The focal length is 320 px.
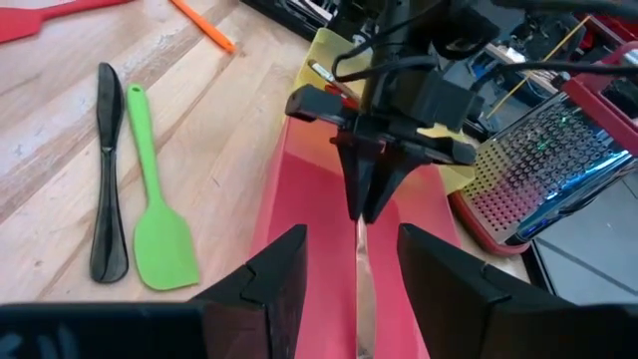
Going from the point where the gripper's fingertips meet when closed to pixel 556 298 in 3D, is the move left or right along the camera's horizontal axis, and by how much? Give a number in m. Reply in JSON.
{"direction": "right", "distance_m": 0.034}

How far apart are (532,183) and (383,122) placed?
0.780 ft

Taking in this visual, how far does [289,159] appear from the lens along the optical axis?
36.4cm

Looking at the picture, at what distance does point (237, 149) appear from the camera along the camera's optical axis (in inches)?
13.18

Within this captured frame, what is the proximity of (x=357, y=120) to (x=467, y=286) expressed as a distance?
0.220 metres

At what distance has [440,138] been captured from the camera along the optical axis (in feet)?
1.001

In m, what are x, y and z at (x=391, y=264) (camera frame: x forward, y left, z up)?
(0.339, -0.074, -0.088)

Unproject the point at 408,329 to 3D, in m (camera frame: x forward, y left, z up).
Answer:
(0.300, -0.082, -0.138)

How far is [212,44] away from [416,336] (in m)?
0.419

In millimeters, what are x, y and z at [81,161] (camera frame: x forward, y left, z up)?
(249, 186, 16)

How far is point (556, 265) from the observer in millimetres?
2224

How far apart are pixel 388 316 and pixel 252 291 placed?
0.882ft

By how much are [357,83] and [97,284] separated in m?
0.418

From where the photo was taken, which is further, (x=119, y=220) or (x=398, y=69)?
(x=398, y=69)

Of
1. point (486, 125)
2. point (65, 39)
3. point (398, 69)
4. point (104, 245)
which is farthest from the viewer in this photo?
point (486, 125)

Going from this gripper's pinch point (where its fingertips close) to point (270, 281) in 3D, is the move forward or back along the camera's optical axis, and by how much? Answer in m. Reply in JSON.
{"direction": "back", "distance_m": 0.043}

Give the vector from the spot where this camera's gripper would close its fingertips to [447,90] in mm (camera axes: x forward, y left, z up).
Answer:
(124, -81, 85)

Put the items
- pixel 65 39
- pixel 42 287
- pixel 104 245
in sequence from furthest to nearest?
pixel 65 39
pixel 104 245
pixel 42 287

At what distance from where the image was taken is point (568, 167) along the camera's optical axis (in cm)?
36.5

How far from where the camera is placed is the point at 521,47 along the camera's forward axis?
2.057m

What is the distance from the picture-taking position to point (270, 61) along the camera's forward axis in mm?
468

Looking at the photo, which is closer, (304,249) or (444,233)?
(304,249)

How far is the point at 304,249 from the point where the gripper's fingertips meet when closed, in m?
0.022

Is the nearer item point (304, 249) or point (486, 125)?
point (304, 249)

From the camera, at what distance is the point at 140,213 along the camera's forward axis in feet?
0.810

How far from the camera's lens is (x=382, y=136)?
0.283 metres

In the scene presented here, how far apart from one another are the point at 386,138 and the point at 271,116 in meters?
0.164
